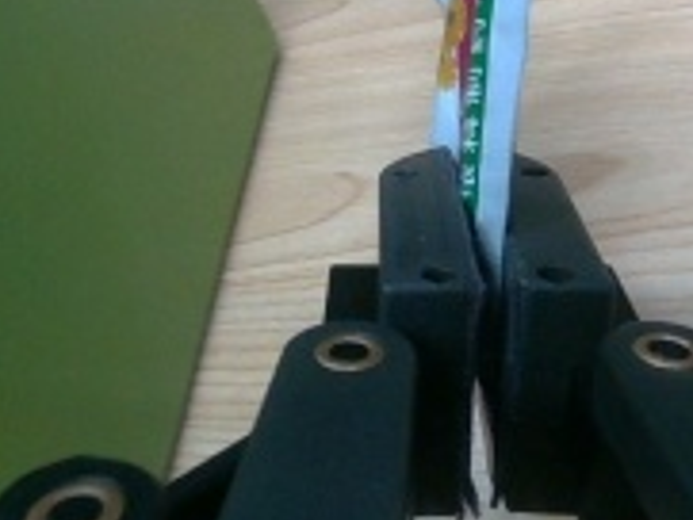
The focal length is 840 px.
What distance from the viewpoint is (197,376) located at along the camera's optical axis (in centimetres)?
16.1

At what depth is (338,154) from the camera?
7.16 inches

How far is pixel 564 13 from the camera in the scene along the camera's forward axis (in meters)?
0.182

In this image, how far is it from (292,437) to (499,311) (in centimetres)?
3.0

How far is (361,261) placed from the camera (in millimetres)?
163

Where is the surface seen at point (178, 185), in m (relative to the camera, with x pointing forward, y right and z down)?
(0.158, -0.032, -0.014)

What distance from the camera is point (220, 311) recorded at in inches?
6.61

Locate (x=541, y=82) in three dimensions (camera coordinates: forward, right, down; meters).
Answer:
(0.173, 0.041, -0.038)

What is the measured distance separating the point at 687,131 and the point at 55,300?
0.114 m

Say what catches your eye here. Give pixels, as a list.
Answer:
- thin flat sachet [499, 17]

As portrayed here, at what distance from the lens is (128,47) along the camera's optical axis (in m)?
0.146

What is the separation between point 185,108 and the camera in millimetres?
162

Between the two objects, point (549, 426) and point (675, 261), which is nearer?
point (549, 426)

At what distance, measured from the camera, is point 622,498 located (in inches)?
2.88

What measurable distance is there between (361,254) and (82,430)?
0.061m

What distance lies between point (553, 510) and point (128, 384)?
0.261 feet

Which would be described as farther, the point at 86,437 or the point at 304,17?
the point at 304,17

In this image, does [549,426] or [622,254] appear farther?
[622,254]
